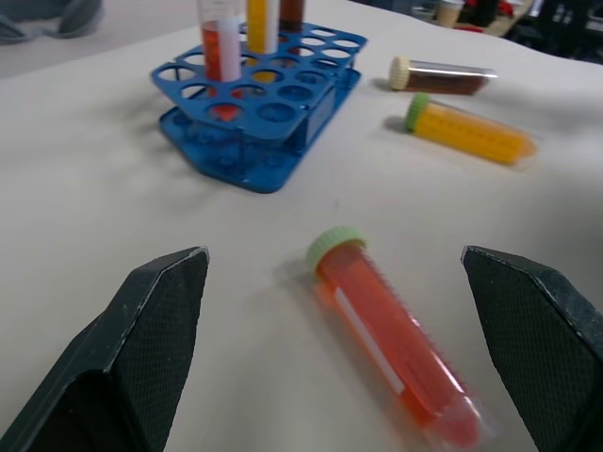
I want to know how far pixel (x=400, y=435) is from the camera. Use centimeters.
About 15.7 centimeters

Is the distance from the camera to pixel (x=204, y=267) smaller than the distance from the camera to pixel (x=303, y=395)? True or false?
True

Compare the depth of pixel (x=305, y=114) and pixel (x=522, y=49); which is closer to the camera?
Pixel (x=305, y=114)

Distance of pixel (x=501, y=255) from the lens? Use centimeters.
About 8.6 centimeters

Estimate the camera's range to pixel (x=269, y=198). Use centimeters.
About 27.0 centimeters

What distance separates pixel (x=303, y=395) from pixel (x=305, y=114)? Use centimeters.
About 19.2 centimeters

